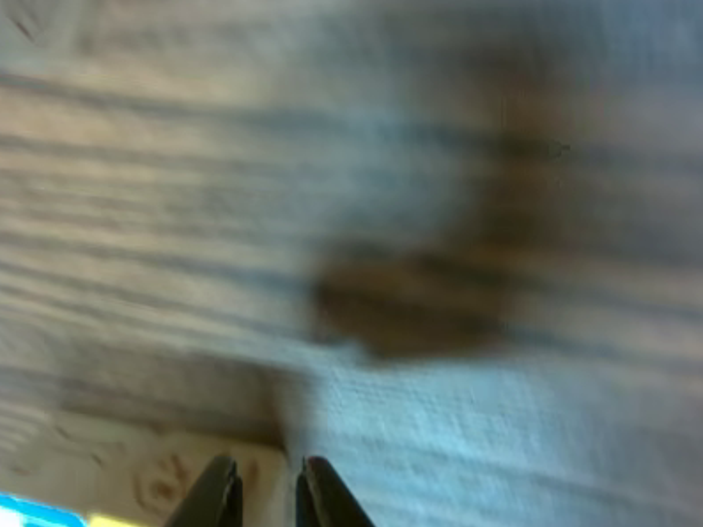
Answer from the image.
Q1. what is distance of the surface at (x=530, y=324) to the camera
A. 151 mm B. 104 mm
A1. B

Q2. Any idea how far the surface at (x=530, y=324) is from the surface at (x=176, y=18)?
A. 82 mm B. 53 mm
A2. A

Q3. Tell me the distance from the viewpoint to the surface at (x=647, y=430).
A. 485 mm B. 177 mm C. 293 mm D. 106 mm
A3. D

Q4. Could you figure out which of the surface at (x=548, y=11) and the surface at (x=392, y=342) is farther away?
A. the surface at (x=392, y=342) B. the surface at (x=548, y=11)
A4. A

Q5. What is the distance between the camera and the surface at (x=397, y=227)?
A. 277 mm B. 169 mm C. 103 mm D. 63 mm
A5. C

Q6. What's the z-distance of the surface at (x=176, y=18) from the camera?
A. 156 mm B. 248 mm C. 99 mm
A6. C

